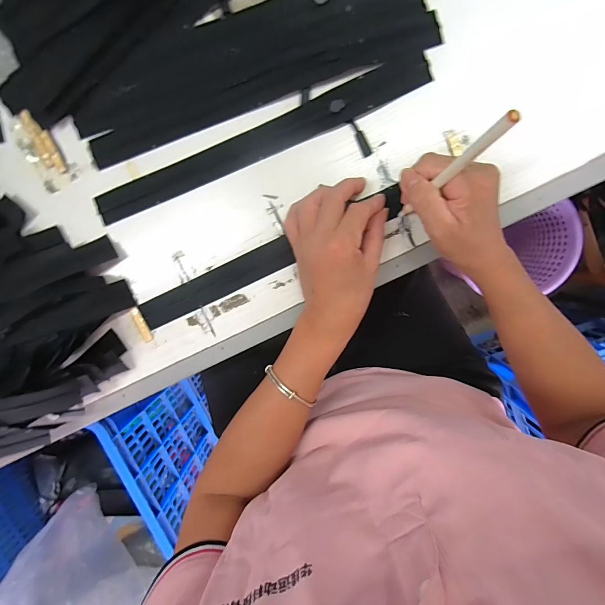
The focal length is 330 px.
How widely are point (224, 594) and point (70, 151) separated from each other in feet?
1.33

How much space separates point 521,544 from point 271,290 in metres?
0.27

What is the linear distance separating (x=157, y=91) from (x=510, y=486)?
43.1 cm

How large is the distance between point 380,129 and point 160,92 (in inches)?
8.53

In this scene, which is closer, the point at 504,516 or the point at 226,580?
the point at 504,516

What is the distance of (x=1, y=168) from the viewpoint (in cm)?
34.6

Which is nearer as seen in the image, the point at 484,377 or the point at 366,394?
the point at 366,394

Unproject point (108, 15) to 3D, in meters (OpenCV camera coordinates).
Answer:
(-0.184, -0.272, 0.318)

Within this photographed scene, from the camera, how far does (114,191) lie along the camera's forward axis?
34.8 cm

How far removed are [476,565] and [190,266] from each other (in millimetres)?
327

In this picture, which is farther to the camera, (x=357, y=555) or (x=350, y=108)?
(x=350, y=108)

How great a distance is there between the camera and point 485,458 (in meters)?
0.22

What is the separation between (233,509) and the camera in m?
0.31

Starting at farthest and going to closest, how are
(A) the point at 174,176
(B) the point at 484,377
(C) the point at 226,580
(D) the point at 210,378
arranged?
(D) the point at 210,378 > (B) the point at 484,377 > (A) the point at 174,176 > (C) the point at 226,580

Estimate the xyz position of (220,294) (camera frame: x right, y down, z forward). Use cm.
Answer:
(-8.7, -0.8, 35.5)

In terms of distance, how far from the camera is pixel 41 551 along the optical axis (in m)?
0.61

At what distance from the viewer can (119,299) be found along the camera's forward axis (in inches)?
13.94

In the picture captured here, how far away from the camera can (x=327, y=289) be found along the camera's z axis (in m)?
0.30

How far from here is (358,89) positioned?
0.31 metres

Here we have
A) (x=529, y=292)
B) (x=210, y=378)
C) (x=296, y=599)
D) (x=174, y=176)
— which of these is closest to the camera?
(x=296, y=599)

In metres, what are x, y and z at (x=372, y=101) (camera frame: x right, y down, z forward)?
(0.066, -0.189, 0.315)

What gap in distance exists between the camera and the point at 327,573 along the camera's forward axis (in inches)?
7.84

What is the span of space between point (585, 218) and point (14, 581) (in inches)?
51.96
